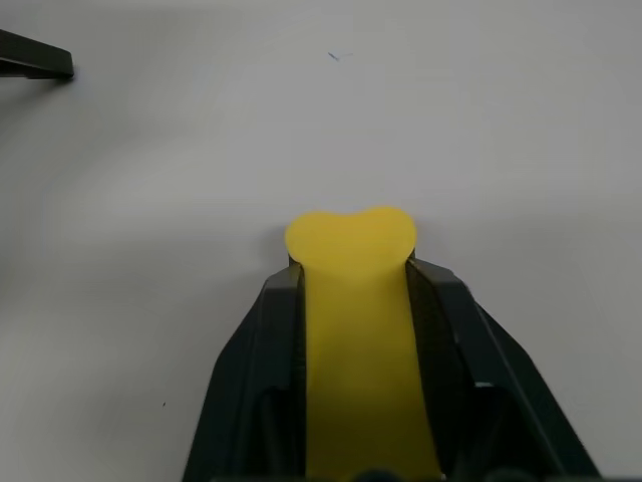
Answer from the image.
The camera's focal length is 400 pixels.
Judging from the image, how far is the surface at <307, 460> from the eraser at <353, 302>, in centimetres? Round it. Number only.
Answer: 3
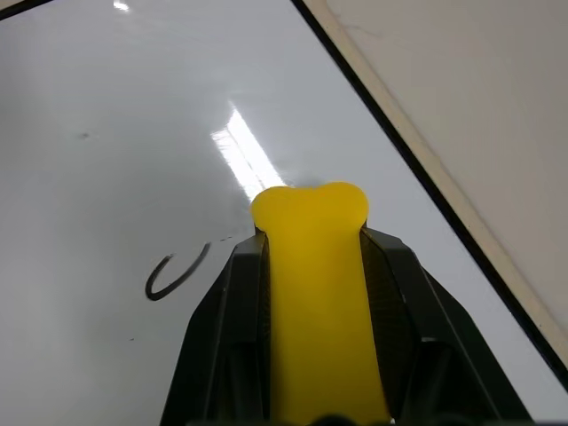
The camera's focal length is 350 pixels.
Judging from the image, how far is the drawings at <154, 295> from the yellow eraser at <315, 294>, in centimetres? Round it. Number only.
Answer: 5
